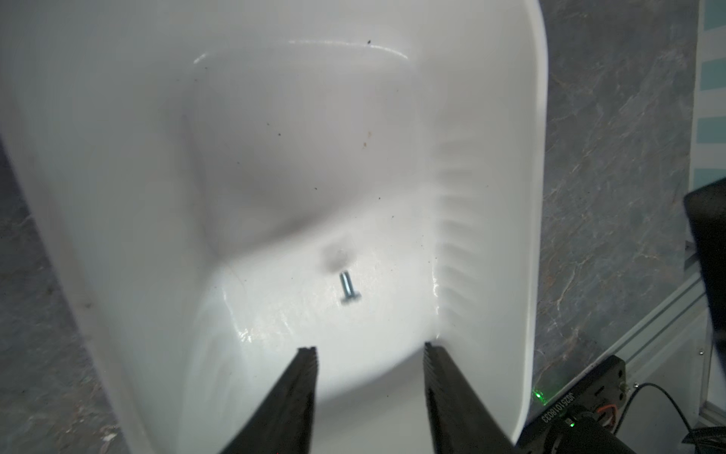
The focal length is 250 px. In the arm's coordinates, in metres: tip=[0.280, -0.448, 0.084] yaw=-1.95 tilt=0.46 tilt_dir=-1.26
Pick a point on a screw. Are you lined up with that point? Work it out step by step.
Screw: pixel (351, 295)
Where the gripper would land: (329, 292)
Error right in the picture ≈ 0.014 m
Error up in the picture ≈ -0.004 m
Picture right, in the arm's axes = (cos(yaw), sin(yaw)) = (cos(-1.95), sin(-1.95)) = (-0.370, -0.929)
Picture up, in the arm's axes = (-sin(yaw), cos(yaw)) = (0.929, -0.370)
Move = error right × picture right + error up × picture up = 0.014 × (-0.370, -0.929) + (-0.004) × (0.929, -0.370) = (-0.009, -0.012) m
Target = tip + move = (0.280, -0.448) + (-0.009, -0.012) = (0.271, -0.460) m
Length of the move = √((-0.009)² + (-0.012)²) = 0.015 m
Lined up (within 0.02 m)? 0.015 < 0.02, so yes
